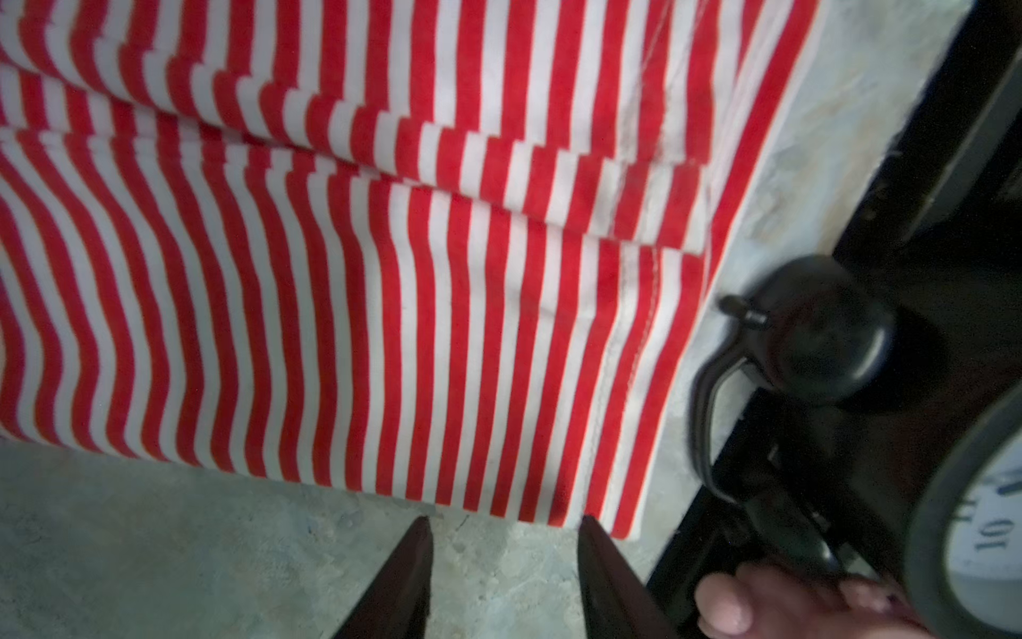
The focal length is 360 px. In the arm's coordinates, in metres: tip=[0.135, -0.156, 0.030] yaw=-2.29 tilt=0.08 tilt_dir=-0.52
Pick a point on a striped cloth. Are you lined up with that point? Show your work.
Striped cloth: at (363, 229)
Spot straight below the gripper: (502, 467)
Gap right in the image ≈ -0.036 m
Gap up in the image ≈ 0.070 m
Image right, in the arm's axes = (cos(yaw), sin(yaw)) = (cos(-2.29), sin(-2.29)) = (-0.659, -0.752)
Image up, in the arm's axes = (-sin(yaw), cos(yaw)) = (0.752, -0.659)
Move = gap right × image right + gap up × image up = -0.036 × (-0.659, -0.752) + 0.070 × (0.752, -0.659) = (0.076, -0.019) m
Target = tip + move = (0.135, -0.156) + (0.076, -0.019) = (0.211, -0.175) m
Length of the move = √(0.076² + (-0.019)²) = 0.078 m
Lined up (within 0.02 m)? 0.078 ≥ 0.02, so no
